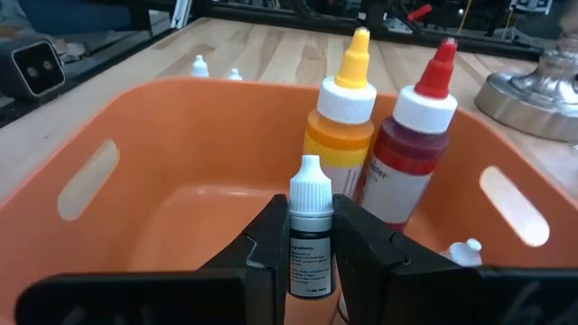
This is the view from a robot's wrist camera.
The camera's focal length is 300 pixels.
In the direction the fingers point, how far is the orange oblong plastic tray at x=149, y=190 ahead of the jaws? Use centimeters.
6.4 centimeters in the pointing direction.
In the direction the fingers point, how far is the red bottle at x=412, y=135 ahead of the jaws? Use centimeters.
4.2 centimeters in the pointing direction.
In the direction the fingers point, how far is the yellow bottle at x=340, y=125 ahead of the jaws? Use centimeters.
4.1 centimeters in the pointing direction.
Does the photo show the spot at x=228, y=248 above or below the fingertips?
The spot at x=228, y=248 appears below the fingertips in the photo.
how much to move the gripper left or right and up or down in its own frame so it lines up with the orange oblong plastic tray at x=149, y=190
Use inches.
Go 3.7 inches to the left and 0.9 inches down.
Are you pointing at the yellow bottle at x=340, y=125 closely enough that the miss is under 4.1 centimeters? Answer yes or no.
Yes.
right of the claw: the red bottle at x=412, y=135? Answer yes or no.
Yes.
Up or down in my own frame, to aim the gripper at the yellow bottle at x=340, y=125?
In the end effector's frame, the vertical direction toward the yellow bottle at x=340, y=125 is up.
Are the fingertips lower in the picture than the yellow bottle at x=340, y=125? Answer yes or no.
Yes.
